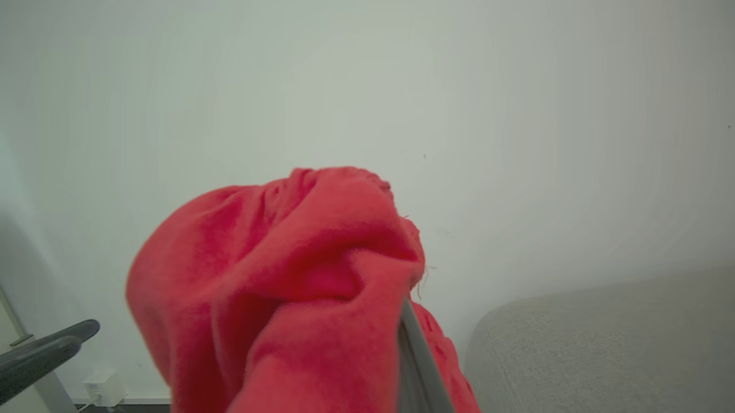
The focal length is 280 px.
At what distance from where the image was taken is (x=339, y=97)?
20.67 inches

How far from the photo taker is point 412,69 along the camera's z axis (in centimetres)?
49.6

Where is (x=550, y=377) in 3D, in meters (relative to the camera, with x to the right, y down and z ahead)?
(0.209, 0.168, 0.310)

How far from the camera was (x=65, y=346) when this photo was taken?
0.556 feet

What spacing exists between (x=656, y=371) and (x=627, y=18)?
0.53 meters

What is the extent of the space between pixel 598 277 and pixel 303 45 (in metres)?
0.73

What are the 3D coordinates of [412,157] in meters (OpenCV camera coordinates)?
(0.088, -0.137, 0.539)

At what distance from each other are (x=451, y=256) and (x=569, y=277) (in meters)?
0.24

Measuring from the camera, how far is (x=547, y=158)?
50.7 cm

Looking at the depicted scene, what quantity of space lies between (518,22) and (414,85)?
193 millimetres

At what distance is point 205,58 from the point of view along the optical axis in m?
0.53

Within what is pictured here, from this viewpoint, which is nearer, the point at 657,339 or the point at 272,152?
the point at 657,339

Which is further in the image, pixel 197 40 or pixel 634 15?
pixel 197 40

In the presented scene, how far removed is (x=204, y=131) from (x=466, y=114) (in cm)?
51.7

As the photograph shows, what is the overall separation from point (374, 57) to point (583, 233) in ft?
1.69

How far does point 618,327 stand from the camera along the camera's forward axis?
326mm

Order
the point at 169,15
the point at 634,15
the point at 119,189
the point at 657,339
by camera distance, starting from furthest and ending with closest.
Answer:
the point at 119,189, the point at 169,15, the point at 634,15, the point at 657,339

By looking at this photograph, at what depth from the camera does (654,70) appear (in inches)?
17.38

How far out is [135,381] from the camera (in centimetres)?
80.5

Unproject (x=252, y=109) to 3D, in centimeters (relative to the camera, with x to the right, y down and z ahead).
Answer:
(-22.3, -23.6, 55.1)

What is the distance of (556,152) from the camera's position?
1.650ft

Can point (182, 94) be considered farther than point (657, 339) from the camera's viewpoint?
Yes

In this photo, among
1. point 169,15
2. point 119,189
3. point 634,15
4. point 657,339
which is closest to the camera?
point 657,339
